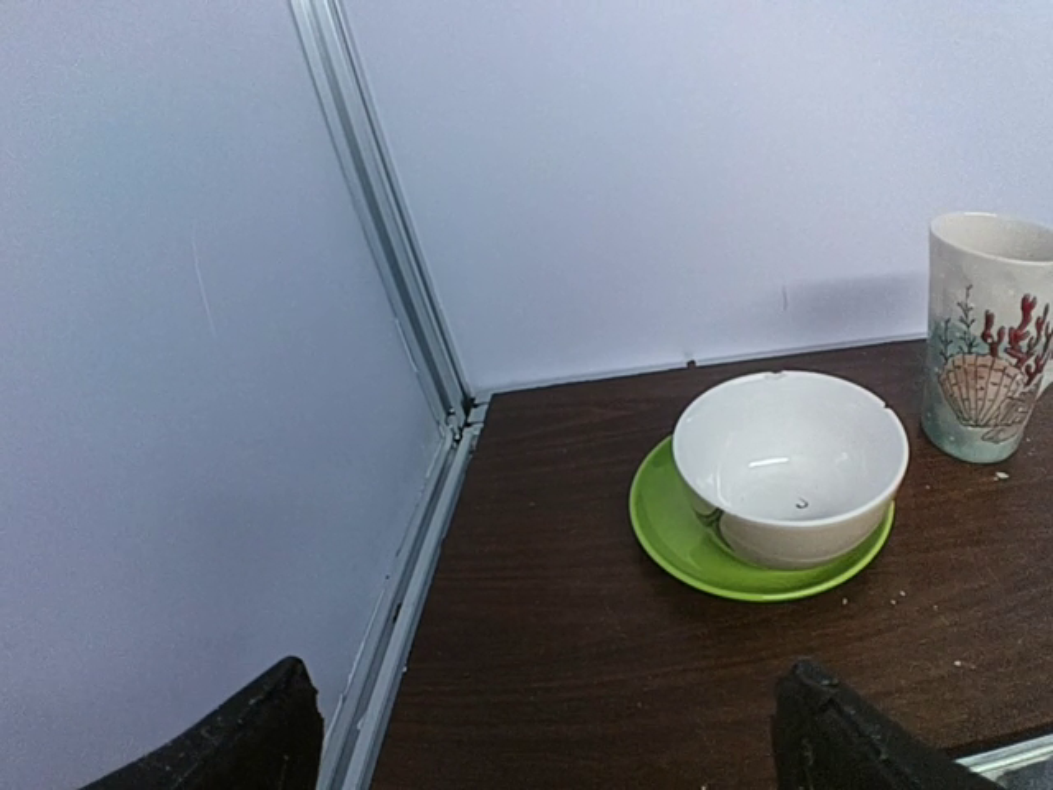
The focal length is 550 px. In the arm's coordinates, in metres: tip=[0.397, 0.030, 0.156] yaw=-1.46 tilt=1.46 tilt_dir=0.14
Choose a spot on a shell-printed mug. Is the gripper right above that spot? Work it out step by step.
Shell-printed mug: at (988, 338)
Spot straight below the gripper: below the image
Gap right in the image ≈ 0.235 m
Gap up in the image ≈ 0.169 m
Image right, in the arm's axes = (cos(yaw), sin(yaw)) = (cos(-1.46), sin(-1.46)) = (0.111, -0.994)
Image up, in the arm's axes = (-sin(yaw), cos(yaw)) = (0.994, 0.111)
Move = gap right × image right + gap up × image up = 0.235 × (0.111, -0.994) + 0.169 × (0.994, 0.111) = (0.194, -0.215) m
Target = tip + move = (0.397, 0.030) + (0.194, -0.215) = (0.591, -0.185) m
Length of the move = √(0.194² + (-0.215)²) = 0.290 m
Lined up (within 0.02 m)? 0.290 ≥ 0.02, so no
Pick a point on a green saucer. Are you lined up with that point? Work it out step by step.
Green saucer: at (691, 552)
Spot straight below the gripper: below the image
Gap right in the image ≈ 0.050 m
Gap up in the image ≈ 0.148 m
Image right, in the arm's axes = (cos(yaw), sin(yaw)) = (cos(-1.46), sin(-1.46)) = (0.111, -0.994)
Image up, in the arm's axes = (-sin(yaw), cos(yaw)) = (0.994, 0.111)
Move = gap right × image right + gap up × image up = 0.050 × (0.111, -0.994) + 0.148 × (0.994, 0.111) = (0.153, -0.033) m
Target = tip + move = (0.397, 0.030) + (0.153, -0.033) = (0.550, -0.003) m
Length of the move = √(0.153² + (-0.033)²) = 0.157 m
Lined up (within 0.02 m)? 0.157 ≥ 0.02, so no
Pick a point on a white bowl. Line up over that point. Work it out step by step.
White bowl: at (790, 461)
Spot straight below the gripper: below the image
Gap right in the image ≈ 0.117 m
Gap up in the image ≈ 0.185 m
Image right, in the arm's axes = (cos(yaw), sin(yaw)) = (cos(-1.46), sin(-1.46)) = (0.111, -0.994)
Image up, in the arm's axes = (-sin(yaw), cos(yaw)) = (0.994, 0.111)
Move = gap right × image right + gap up × image up = 0.117 × (0.111, -0.994) + 0.185 × (0.994, 0.111) = (0.197, -0.096) m
Target = tip + move = (0.397, 0.030) + (0.197, -0.096) = (0.594, -0.066) m
Length of the move = √(0.197² + (-0.096)²) = 0.219 m
Already lined up (within 0.02 m)? 0.219 ≥ 0.02, so no
